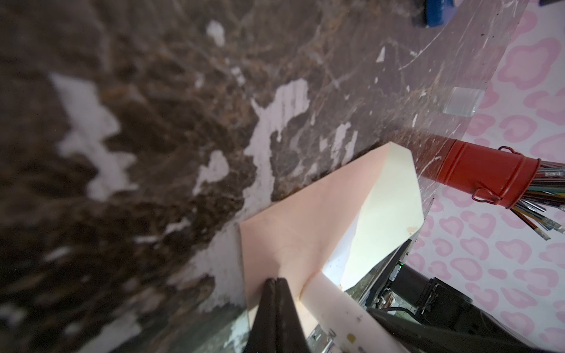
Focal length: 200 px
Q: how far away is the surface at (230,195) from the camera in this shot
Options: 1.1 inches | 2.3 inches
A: 2.3 inches
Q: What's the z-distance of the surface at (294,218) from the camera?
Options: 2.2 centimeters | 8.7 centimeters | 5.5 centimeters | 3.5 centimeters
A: 8.7 centimeters
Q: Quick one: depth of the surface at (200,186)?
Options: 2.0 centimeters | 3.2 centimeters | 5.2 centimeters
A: 5.2 centimeters
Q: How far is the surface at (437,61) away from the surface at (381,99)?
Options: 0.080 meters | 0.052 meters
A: 0.080 meters
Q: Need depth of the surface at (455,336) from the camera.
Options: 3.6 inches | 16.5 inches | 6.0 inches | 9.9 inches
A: 3.6 inches
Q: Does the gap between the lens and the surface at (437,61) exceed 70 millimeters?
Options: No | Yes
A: Yes
